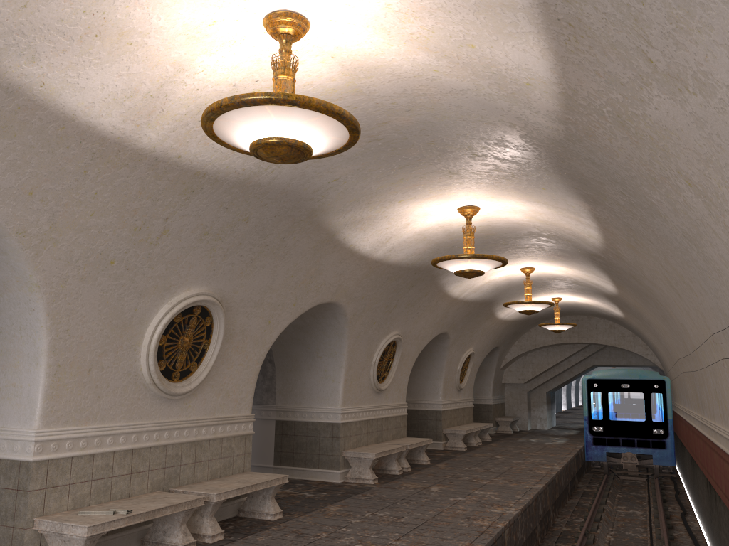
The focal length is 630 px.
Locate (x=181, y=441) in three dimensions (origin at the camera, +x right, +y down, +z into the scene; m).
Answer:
(-2.03, 1.87, 7.00)

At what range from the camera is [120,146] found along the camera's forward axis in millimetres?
4911

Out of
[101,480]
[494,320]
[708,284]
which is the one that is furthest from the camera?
[494,320]

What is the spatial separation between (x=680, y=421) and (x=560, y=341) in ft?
18.7

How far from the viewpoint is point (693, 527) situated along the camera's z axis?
486 inches

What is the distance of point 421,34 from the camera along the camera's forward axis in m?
4.07

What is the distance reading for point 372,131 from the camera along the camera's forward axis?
5.91 meters

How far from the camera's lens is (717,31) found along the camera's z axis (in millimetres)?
2105

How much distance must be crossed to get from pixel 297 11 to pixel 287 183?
2.63 meters

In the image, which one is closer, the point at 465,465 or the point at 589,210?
the point at 589,210

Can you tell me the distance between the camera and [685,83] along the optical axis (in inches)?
104

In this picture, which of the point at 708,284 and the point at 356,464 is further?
the point at 356,464

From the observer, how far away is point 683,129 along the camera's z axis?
307cm

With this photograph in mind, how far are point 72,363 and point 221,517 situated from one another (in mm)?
3023

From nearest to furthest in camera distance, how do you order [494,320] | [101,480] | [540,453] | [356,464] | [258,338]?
1. [101,480]
2. [258,338]
3. [356,464]
4. [540,453]
5. [494,320]

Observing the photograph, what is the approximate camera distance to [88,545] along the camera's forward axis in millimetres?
5174

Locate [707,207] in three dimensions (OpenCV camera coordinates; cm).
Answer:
(198, -38, 364)

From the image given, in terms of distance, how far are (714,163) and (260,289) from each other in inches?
223

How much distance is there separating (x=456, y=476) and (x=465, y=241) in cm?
515

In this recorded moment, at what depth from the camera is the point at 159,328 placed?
6.43 meters

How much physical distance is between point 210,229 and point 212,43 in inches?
96.8

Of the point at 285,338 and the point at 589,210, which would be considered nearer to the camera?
the point at 589,210

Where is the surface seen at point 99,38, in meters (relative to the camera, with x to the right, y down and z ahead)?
(-1.67, -1.48, 3.98)
